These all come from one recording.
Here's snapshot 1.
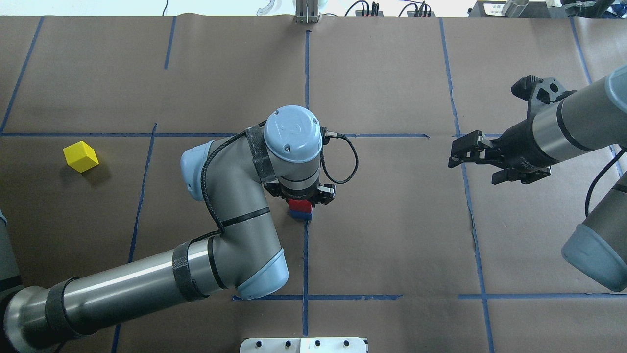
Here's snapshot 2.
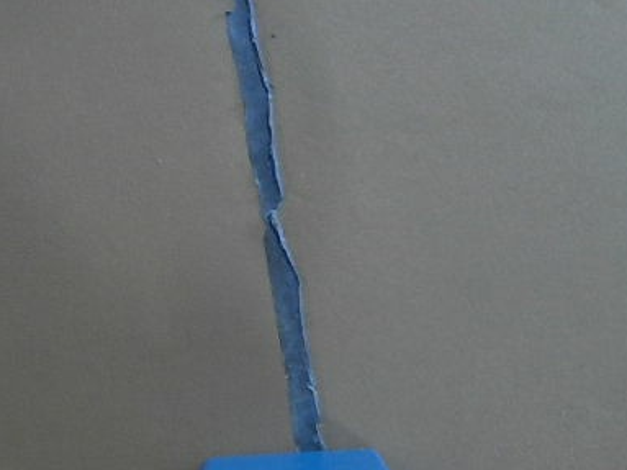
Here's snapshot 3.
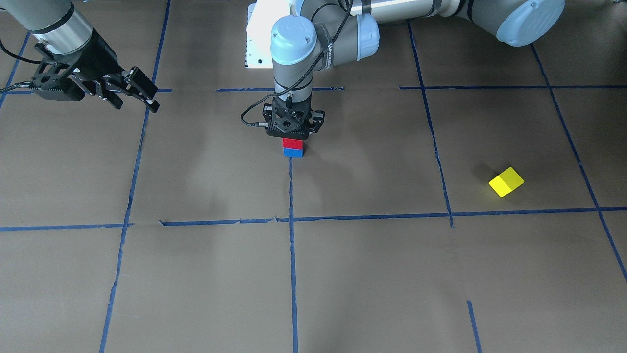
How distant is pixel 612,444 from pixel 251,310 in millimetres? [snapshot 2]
Best guess: 111 millimeters.

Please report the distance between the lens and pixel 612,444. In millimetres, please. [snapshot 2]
It's roughly 223 millimeters from the lens.

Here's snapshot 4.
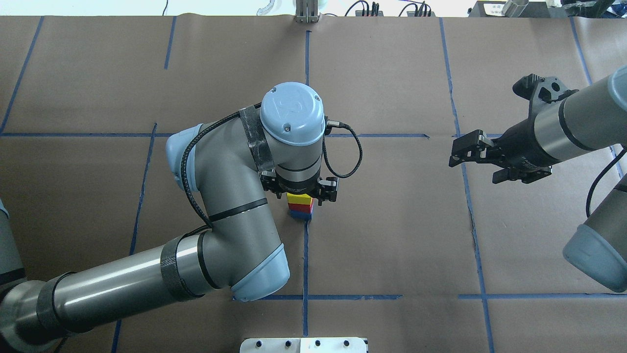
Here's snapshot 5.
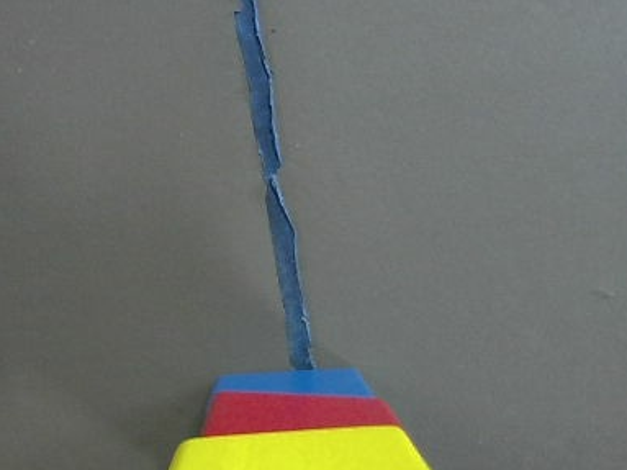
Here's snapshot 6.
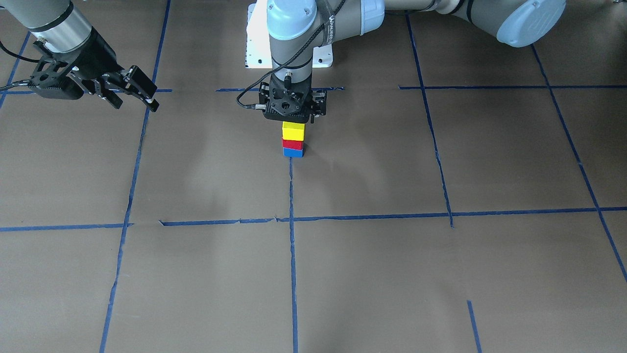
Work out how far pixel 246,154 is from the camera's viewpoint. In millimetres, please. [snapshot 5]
264 millimeters from the camera.

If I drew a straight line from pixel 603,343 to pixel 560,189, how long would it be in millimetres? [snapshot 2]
Around 46 millimeters, point to point.

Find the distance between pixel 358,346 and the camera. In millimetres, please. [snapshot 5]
The camera is 268 millimeters from pixel 358,346.

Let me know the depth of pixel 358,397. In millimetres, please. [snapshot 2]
I'd estimate 217 millimeters.

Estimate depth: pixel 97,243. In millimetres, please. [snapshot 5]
It's 261 millimeters away.

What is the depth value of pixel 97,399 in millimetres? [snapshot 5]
It's roughly 262 millimeters from the lens.

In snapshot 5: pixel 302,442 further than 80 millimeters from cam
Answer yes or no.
Yes.

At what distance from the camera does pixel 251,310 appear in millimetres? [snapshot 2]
Its depth is about 215 millimeters.

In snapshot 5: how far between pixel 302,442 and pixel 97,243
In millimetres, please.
Best guess: 128 millimeters.

